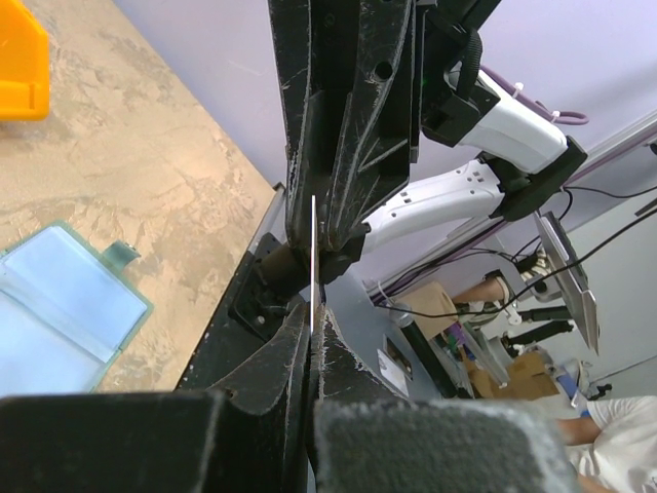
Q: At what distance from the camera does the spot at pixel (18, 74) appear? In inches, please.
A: In this image, the depth of the spot at pixel (18, 74) is roughly 12.2 inches.
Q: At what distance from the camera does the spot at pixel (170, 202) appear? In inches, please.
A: In this image, the depth of the spot at pixel (170, 202) is roughly 18.1 inches.
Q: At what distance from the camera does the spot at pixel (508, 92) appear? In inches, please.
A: In this image, the depth of the spot at pixel (508, 92) is roughly 15.5 inches.
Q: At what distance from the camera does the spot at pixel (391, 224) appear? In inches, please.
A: In this image, the depth of the spot at pixel (391, 224) is roughly 18.6 inches.
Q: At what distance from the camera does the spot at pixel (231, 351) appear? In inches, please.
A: In this image, the depth of the spot at pixel (231, 351) is roughly 15.8 inches.
